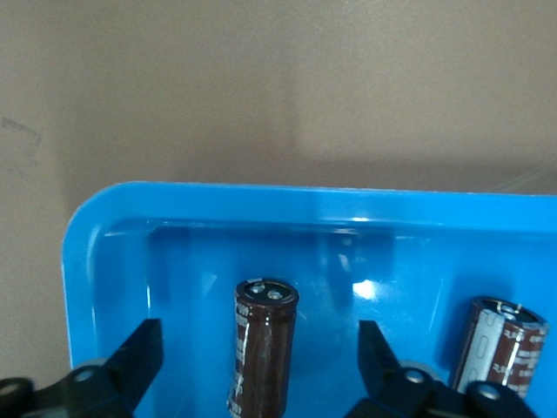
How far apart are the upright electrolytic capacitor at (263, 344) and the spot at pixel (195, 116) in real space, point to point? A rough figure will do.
Straight-line distance, the upright electrolytic capacitor at (263, 344) to the spot at pixel (195, 116): 11 centimetres.
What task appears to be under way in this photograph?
A gripper appears to be positioned to pick up a cylindrical component from a blue tray.
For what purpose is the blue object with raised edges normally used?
It is normally used to hold and contain loose items.
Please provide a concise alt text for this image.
Two brown cylindrical components rest in a shiny blue tray beneath the black fingers of a gripper.
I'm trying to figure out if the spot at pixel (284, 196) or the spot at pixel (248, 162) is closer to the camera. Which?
Looking at the spot at pixel (284, 196) and the spot at pixel (248, 162), what sits nearer the lens is the spot at pixel (284, 196).
